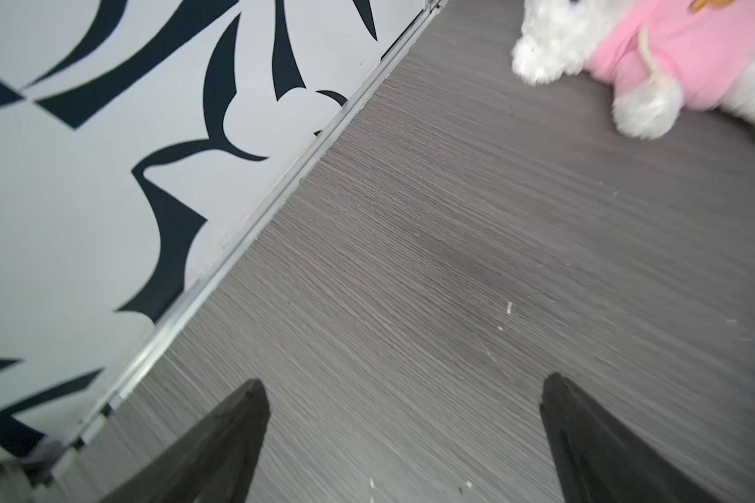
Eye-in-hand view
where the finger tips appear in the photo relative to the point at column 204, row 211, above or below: Below.
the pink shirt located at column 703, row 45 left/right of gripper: Right.
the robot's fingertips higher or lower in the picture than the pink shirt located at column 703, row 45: Lower.
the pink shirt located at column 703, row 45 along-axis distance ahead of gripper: 22.8 centimetres.
